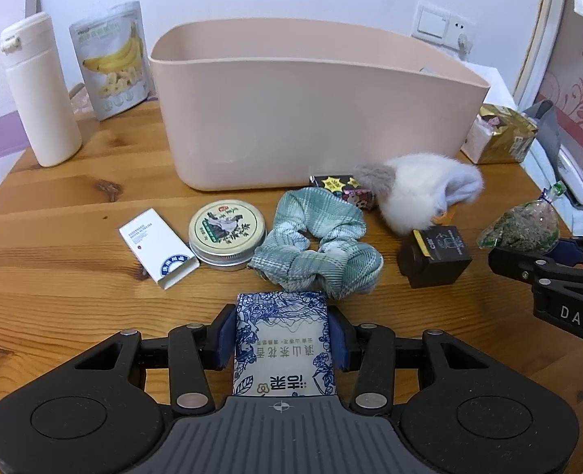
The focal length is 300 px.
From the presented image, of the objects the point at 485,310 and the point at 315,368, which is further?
the point at 485,310

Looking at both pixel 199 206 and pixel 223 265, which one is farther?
pixel 199 206

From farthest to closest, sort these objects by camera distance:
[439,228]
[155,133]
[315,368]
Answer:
1. [155,133]
2. [439,228]
3. [315,368]

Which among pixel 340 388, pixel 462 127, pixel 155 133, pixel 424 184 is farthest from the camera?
pixel 155 133

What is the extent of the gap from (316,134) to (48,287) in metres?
0.23

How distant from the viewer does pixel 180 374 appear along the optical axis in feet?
0.23

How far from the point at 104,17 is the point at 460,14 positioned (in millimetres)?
699

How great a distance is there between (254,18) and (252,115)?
20.2 cm

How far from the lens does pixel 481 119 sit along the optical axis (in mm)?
305

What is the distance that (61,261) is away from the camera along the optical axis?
189mm

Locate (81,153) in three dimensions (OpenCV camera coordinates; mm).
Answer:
(-246, -99, 285)

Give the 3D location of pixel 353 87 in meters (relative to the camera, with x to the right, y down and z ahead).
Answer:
(0.041, -0.097, 0.178)

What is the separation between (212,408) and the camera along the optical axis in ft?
0.19

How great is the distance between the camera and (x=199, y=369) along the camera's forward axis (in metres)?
0.07

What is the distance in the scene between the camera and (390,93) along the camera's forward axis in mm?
186

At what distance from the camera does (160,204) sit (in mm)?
236

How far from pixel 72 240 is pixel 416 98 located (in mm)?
293

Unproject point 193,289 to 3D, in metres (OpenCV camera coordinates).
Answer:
(-0.064, 0.034, 0.189)

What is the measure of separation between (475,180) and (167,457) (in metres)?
0.25

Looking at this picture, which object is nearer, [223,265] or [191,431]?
[191,431]

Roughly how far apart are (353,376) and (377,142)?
0.556ft

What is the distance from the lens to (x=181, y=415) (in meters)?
0.06

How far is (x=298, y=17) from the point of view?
47.6 centimetres
